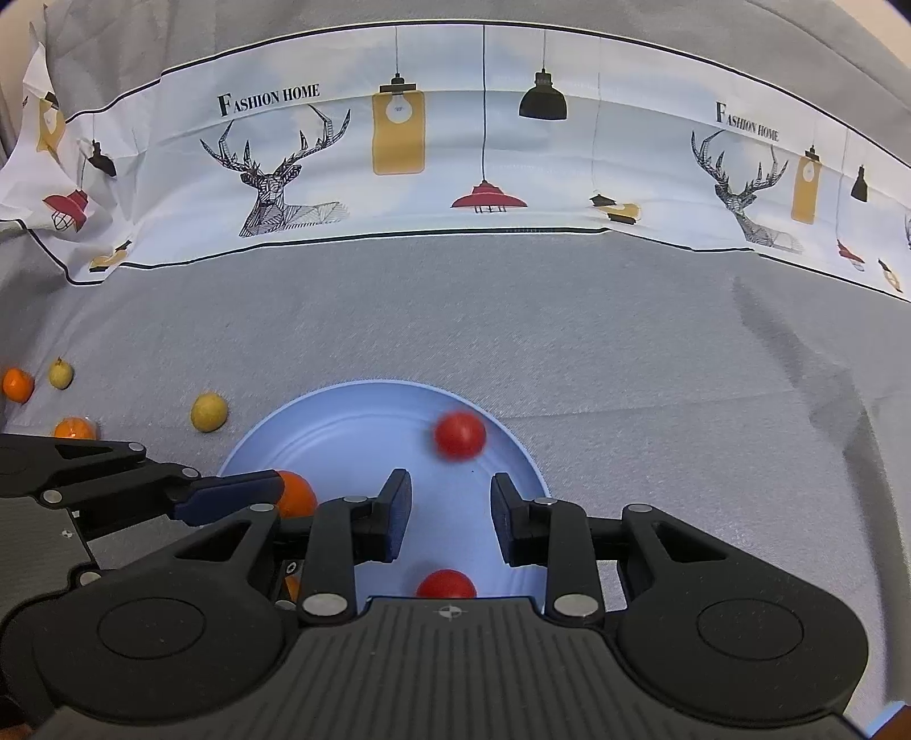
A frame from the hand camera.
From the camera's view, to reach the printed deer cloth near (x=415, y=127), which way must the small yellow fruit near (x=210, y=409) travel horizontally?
right

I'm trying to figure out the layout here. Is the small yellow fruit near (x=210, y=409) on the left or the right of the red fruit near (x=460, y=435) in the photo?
left

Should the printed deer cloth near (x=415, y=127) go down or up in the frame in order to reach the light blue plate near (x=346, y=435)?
down

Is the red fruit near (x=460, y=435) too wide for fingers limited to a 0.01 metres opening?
yes

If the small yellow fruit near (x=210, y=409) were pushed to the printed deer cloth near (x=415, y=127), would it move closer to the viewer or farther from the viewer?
farther

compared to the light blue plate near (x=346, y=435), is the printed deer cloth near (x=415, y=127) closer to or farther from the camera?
farther

